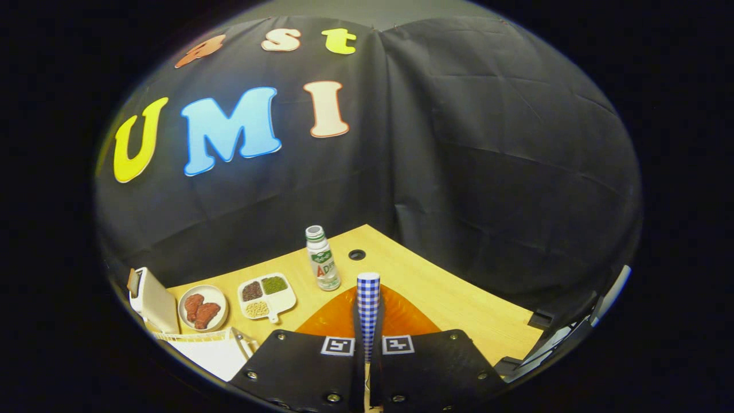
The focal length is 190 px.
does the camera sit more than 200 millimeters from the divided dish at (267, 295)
Yes
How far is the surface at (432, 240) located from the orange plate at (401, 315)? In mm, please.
835
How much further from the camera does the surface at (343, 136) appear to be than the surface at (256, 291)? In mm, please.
353
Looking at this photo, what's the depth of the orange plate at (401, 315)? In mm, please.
95
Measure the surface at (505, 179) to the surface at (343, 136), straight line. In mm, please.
685
